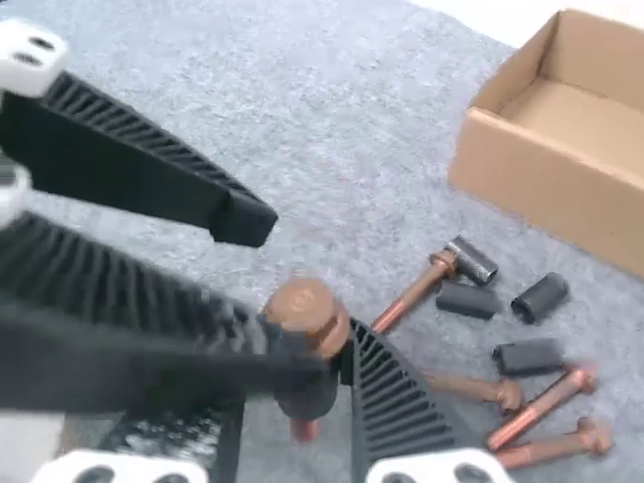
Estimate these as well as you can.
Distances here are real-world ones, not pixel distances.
The Euclidean distance from pixel (116, 454) to pixel (202, 85) measures 40.8 centimeters.
Of pixel (170, 168) and pixel (578, 303), the one with the larger depth is pixel (578, 303).
Measured from the camera, pixel (510, 369) is 25.5 centimeters away.
